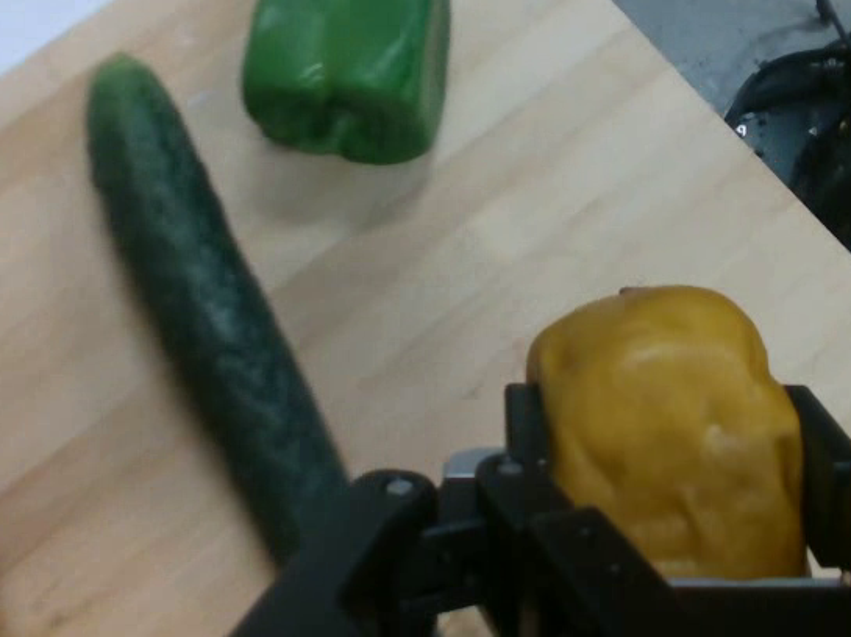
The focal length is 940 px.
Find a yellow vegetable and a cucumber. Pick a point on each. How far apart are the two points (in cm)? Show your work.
Yellow vegetable: at (669, 428), depth ≈ 15.9 cm
Cucumber: at (195, 303), depth ≈ 31.4 cm
Offset in the image plane ≈ 13.0 cm
Depth offset = 31.4 - 15.9 = 15.5 cm
Straight-line distance = √(offset in the image plane² + depth offset²) = √(13.0² + 15.5²) = 20.2 cm
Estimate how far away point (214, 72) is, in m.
0.378
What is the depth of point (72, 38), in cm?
38.1
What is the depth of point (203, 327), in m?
0.313
